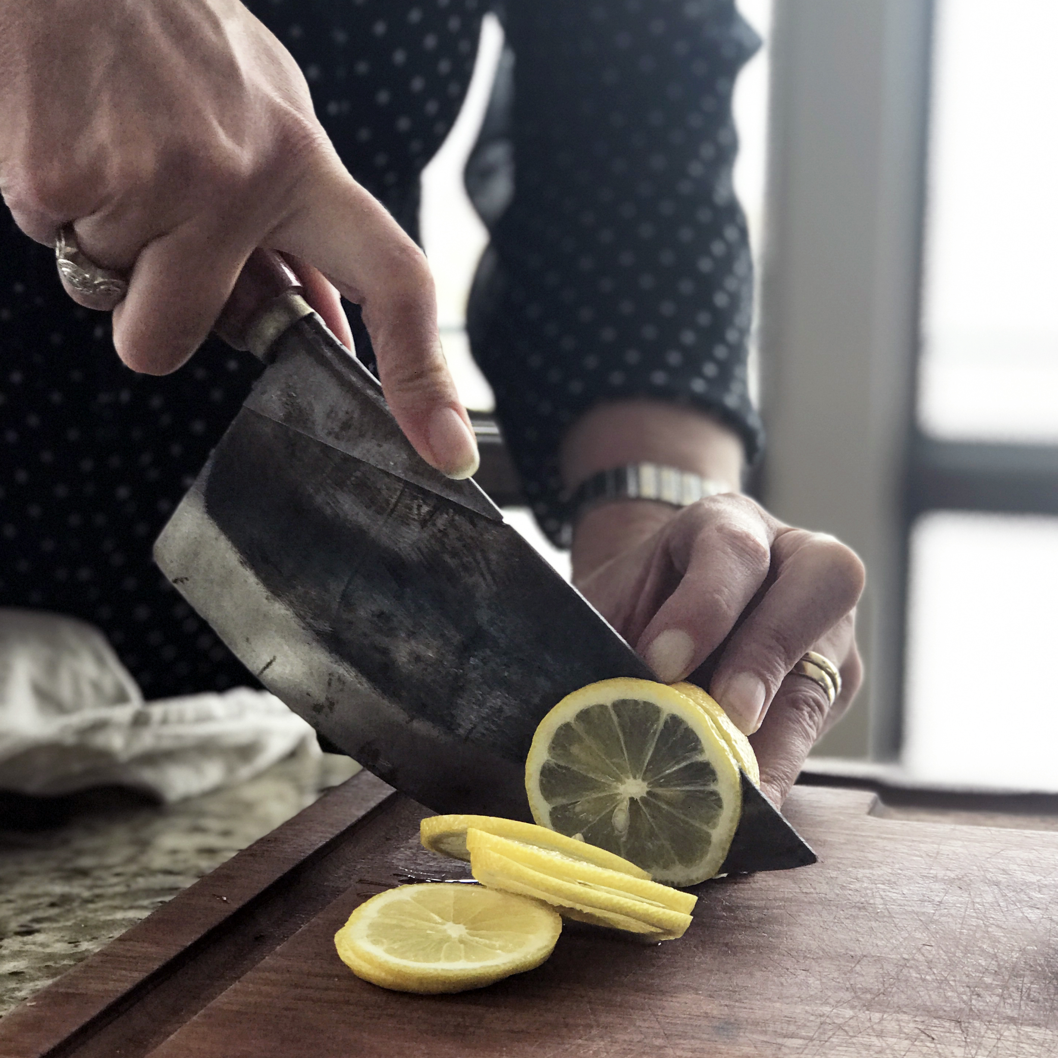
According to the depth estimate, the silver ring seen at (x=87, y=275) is 0.438 m from the camera.
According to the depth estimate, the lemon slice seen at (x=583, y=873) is 0.424 m from the camera.
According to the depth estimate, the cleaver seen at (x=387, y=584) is 0.473 m from the camera.
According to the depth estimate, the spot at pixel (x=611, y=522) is 0.624 m from the camera.
